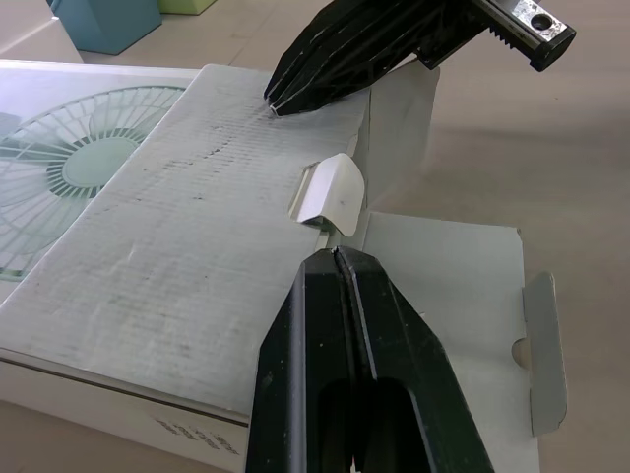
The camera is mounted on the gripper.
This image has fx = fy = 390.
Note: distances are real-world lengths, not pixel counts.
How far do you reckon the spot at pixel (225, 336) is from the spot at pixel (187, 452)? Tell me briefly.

My estimate is 70 millimetres.

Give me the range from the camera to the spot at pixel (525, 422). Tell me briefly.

It's about 151 millimetres away.

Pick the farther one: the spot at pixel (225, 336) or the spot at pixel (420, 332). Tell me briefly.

The spot at pixel (225, 336), I'd say.

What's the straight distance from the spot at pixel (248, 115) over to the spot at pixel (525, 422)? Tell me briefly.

They're about 165 millimetres apart.

